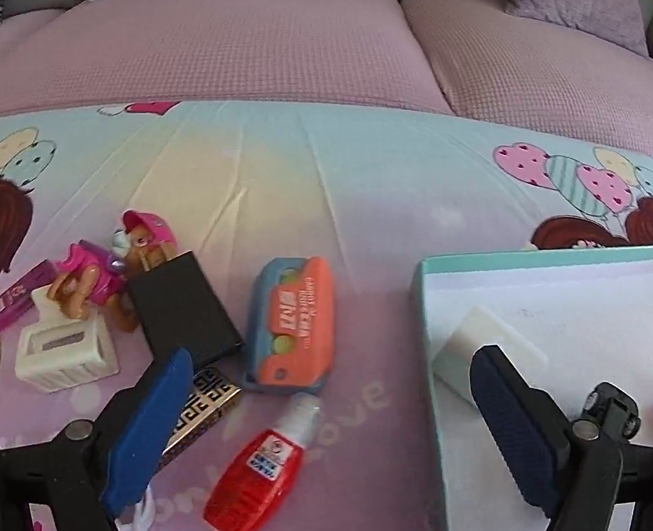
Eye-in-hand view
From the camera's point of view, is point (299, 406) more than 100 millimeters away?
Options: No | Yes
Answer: Yes
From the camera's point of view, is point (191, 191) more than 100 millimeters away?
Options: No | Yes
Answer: Yes
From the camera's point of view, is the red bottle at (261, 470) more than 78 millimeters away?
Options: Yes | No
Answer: Yes
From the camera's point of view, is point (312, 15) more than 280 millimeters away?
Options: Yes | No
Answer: Yes
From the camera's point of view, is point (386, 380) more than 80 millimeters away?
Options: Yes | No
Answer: Yes
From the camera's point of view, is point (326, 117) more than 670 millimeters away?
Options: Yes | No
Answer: No
